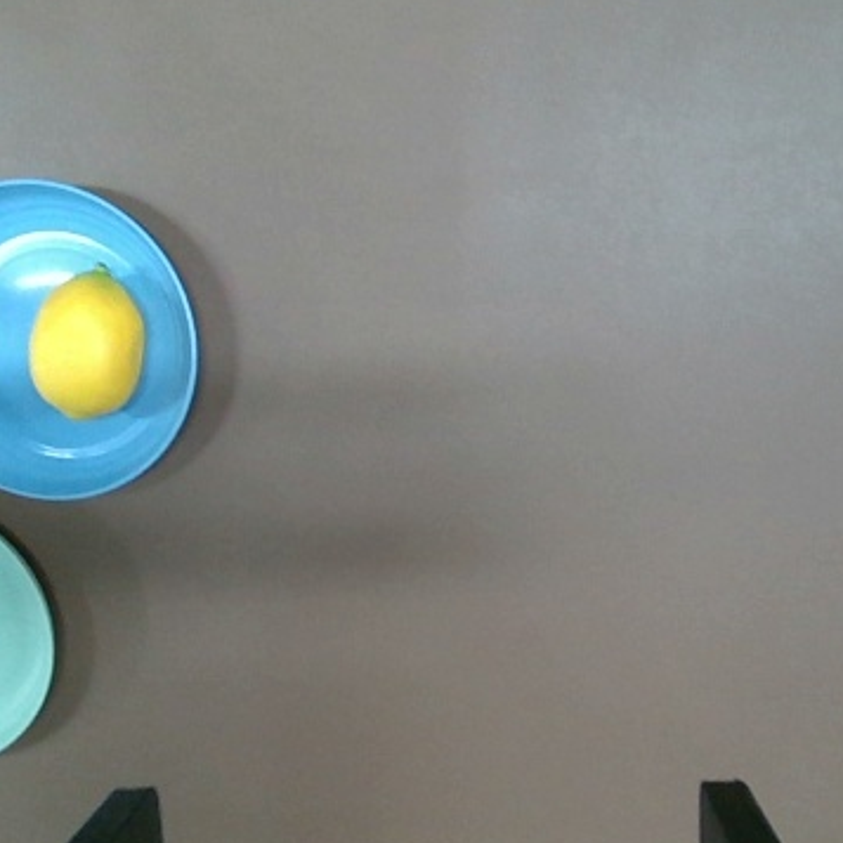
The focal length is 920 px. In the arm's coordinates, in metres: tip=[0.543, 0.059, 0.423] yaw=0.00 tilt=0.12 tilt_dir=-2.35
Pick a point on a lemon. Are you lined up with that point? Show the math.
Lemon: at (88, 331)
Spot straight below the gripper: (527, 424)
Error right in the picture ≈ -0.248 m
Error up in the picture ≈ 0.064 m
Picture right, in the arm's axes = (cos(yaw), sin(yaw)) = (cos(0.00), sin(0.00)) = (1.000, 0.000)
Picture up, in the arm's axes = (-sin(yaw), cos(yaw)) = (0.000, 1.000)
Move = error right × picture right + error up × picture up = -0.248 × (1.000, 0.000) + 0.064 × (0.000, 1.000) = (-0.248, 0.064) m
New position = tip + move = (0.543, 0.059) + (-0.248, 0.064) = (0.295, 0.123) m
Length of the move = √((-0.248)² + 0.064²) = 0.256 m
Lined up (within 0.02 m)? 0.256 ≥ 0.02, so no
